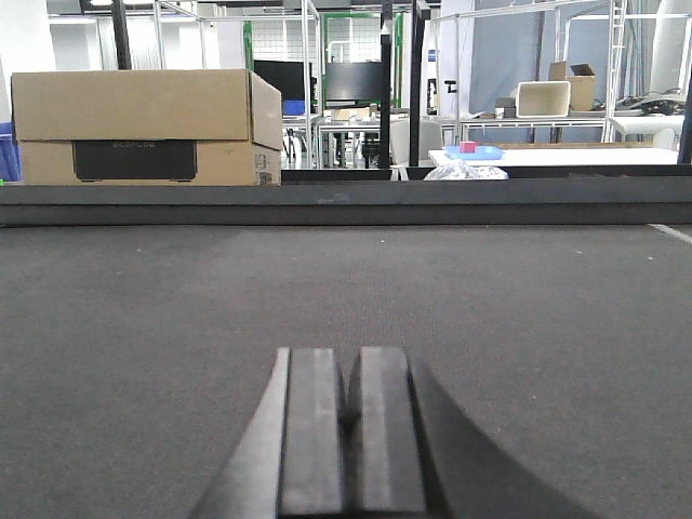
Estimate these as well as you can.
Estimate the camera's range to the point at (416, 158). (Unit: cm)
195.2 cm.
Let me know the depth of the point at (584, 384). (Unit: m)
0.443 m.
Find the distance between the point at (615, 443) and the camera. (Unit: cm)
Its depth is about 37.0 cm.
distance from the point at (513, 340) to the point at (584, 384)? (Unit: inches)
It comes to 3.6 in.
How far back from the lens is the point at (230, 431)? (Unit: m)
The depth is 0.393 m.
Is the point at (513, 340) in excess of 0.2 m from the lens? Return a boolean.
true
